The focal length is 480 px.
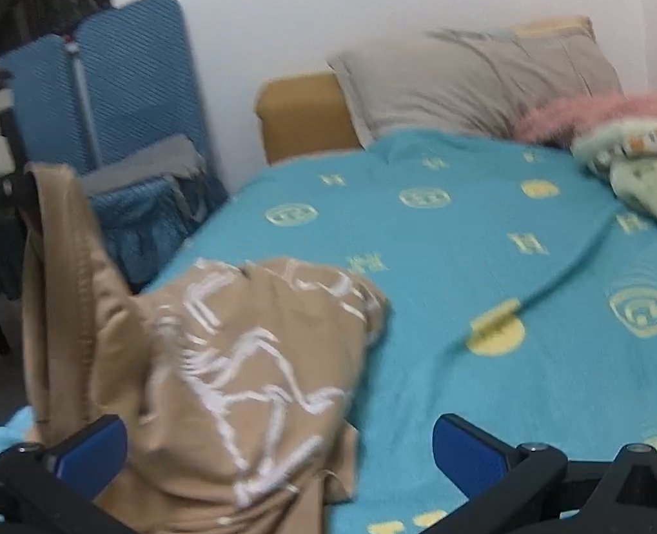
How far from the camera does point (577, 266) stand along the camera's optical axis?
0.49m

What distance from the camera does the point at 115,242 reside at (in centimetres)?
105.3

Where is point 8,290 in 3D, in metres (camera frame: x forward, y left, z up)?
(1.123, 0.887, -0.050)

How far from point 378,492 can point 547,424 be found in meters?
0.13

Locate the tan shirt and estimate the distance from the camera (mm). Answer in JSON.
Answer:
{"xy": [247, 370], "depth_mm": 298}

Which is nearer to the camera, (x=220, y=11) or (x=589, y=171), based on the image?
(x=589, y=171)

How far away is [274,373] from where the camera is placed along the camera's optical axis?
29.1cm

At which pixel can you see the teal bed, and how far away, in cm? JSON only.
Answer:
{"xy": [498, 241], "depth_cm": 55.2}

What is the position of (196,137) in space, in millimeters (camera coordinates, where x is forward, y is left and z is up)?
(1310, 372, 377)

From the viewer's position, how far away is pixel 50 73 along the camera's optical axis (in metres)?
1.25

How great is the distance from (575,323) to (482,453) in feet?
1.14

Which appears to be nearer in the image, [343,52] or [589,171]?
[589,171]

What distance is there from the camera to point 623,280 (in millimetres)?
463

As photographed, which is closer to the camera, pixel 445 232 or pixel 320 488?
pixel 320 488

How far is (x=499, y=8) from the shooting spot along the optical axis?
3.498ft

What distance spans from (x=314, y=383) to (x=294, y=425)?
0.03 m

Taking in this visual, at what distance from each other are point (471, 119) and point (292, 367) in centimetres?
84.3

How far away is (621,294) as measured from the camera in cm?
44.3

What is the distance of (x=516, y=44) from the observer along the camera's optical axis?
979mm
